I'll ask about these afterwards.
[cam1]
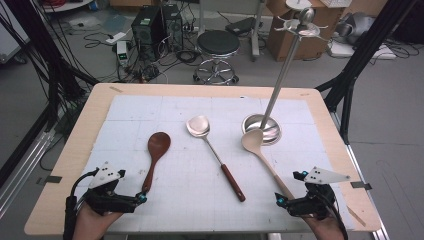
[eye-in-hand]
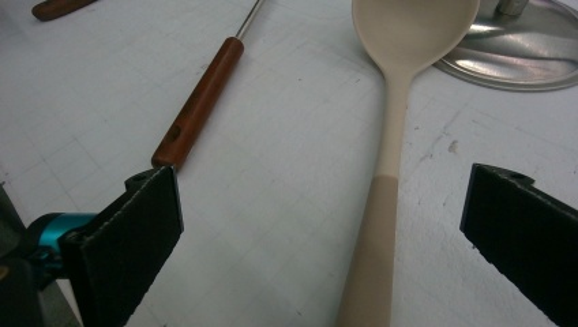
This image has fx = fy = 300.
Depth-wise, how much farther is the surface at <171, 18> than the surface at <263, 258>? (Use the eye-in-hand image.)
0.152m

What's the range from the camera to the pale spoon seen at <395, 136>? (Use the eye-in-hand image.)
0.181m

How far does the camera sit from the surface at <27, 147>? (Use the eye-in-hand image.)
0.214m

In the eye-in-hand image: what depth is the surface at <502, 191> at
0.078m

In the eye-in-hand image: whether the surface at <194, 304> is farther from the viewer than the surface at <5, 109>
nope

